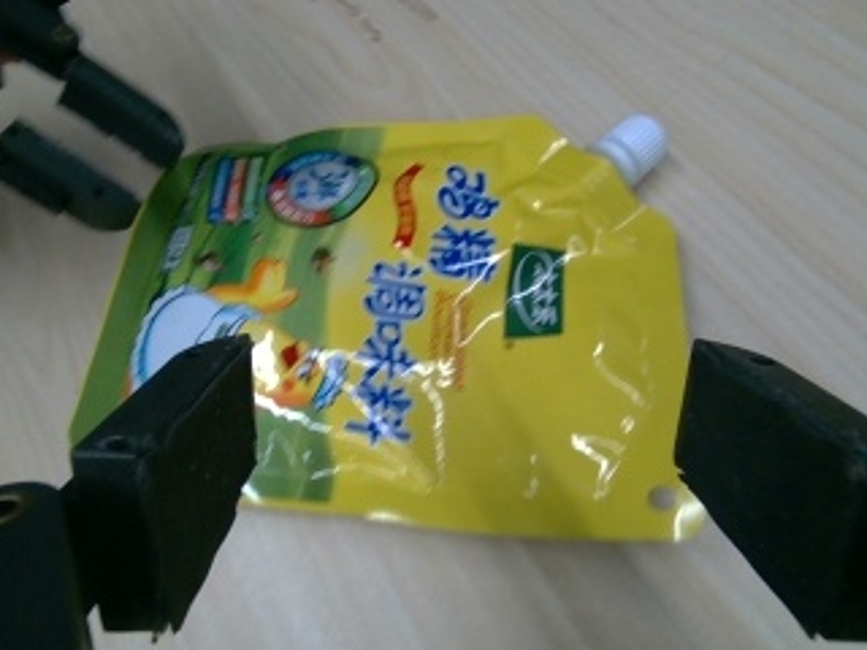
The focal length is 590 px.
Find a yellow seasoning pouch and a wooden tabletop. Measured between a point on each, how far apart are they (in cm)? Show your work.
Yellow seasoning pouch: pixel (405, 326), depth ≈ 18.9 cm
Wooden tabletop: pixel (811, 163), depth ≈ 20.4 cm
Gap across the image ≈ 15.3 cm
Depth gap = 20.4 − 18.9 = 1.5 cm
Total distance = √(gap across the image² + depth gap²) = √(15.3² + 1.5²) = 15.4 cm
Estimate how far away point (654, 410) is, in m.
0.17
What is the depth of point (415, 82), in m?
0.26
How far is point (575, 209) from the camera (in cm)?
20.0
